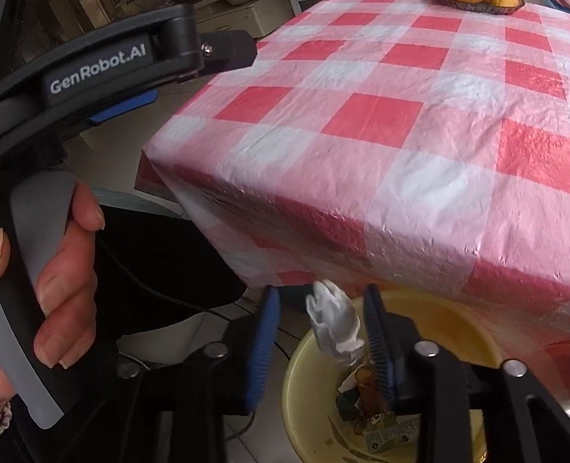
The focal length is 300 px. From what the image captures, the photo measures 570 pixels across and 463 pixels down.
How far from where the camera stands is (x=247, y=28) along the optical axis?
1307 millimetres

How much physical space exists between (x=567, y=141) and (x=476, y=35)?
0.182 meters

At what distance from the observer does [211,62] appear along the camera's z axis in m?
0.095

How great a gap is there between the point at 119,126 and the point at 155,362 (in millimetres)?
1755

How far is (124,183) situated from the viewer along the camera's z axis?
1.207 metres

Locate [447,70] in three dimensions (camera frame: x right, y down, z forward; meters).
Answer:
(0.127, -0.131, 0.186)

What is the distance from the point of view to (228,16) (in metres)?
1.287

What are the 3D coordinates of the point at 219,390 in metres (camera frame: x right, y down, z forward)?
(-0.018, 0.042, 0.069)

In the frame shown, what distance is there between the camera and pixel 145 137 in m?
1.390

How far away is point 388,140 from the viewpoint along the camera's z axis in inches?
6.33

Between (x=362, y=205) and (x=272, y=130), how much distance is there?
9.8cm

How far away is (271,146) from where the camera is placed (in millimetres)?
191

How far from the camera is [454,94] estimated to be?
166 mm

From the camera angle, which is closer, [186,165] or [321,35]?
[186,165]

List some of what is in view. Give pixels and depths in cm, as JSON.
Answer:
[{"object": "yellow bin", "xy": [321, 442], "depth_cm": 26.2}]

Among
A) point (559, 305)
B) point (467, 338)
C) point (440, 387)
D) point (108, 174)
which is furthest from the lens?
point (108, 174)

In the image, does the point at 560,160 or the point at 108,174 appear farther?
the point at 108,174

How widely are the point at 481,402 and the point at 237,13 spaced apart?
67.39 inches
